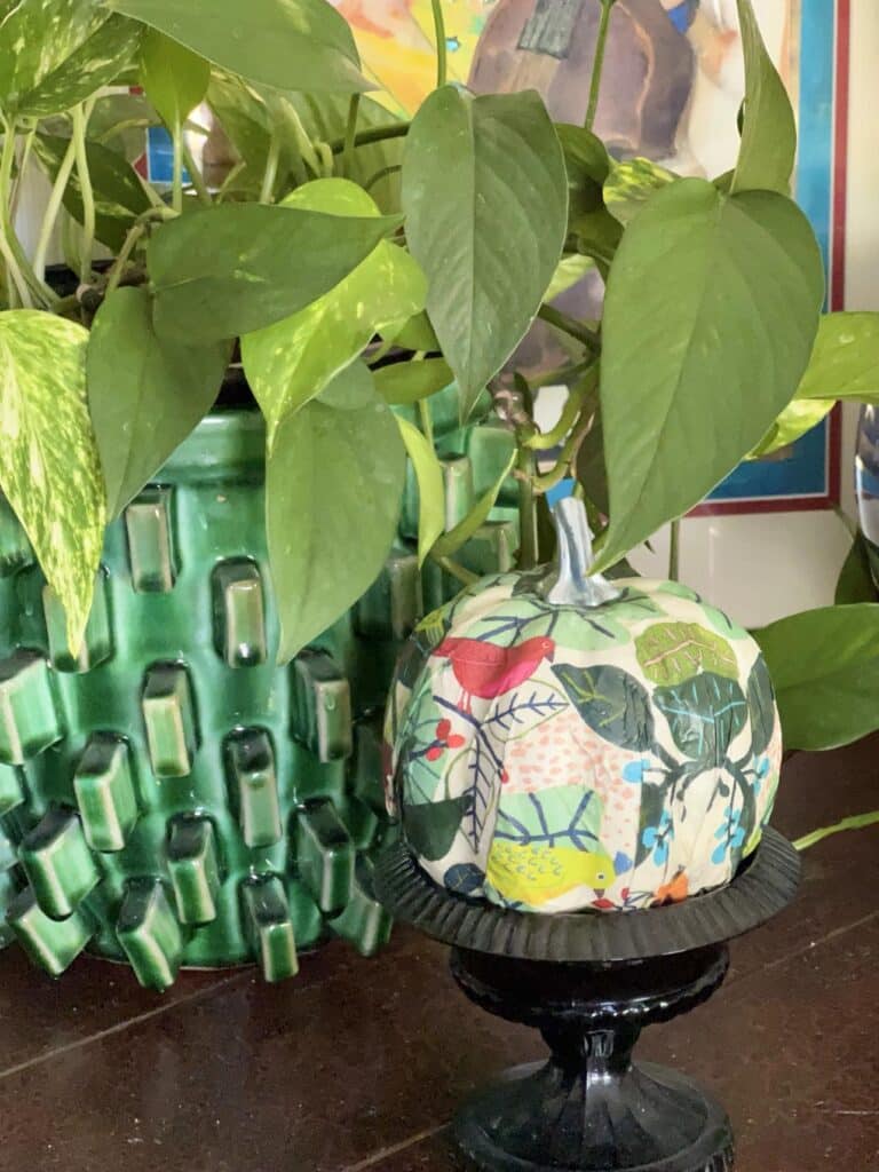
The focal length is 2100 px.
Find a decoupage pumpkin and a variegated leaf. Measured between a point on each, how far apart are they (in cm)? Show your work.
Decoupage pumpkin: pixel (583, 738), depth ≈ 68.1 cm
Variegated leaf: pixel (331, 315), depth ≈ 68.6 cm
Difference across the image ≈ 16.0 cm
Depth difference = 68.6 - 68.1 = 0.5 cm
Straight-line distance = √(difference across the image² + depth difference²) = √(16.0² + 0.5²) = 16.0 cm
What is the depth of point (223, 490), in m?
0.808
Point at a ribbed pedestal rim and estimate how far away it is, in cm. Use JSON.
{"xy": [593, 926], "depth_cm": 68.8}
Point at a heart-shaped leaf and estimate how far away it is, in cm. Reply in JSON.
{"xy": [699, 345], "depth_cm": 64.6}
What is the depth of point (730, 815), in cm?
69.8
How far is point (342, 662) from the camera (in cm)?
84.9
